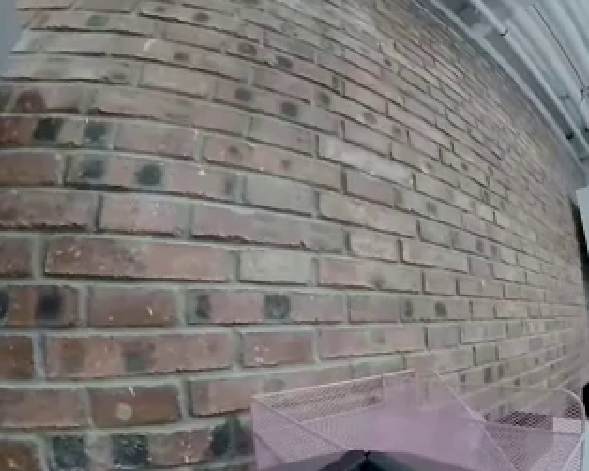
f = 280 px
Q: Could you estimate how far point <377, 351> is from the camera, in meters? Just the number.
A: 0.441
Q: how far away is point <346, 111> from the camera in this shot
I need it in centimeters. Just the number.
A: 59.0
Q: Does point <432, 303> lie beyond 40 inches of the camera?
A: No
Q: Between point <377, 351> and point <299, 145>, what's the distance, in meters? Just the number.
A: 0.385
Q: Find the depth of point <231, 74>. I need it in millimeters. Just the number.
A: 506
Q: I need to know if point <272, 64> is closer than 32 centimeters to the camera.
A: No
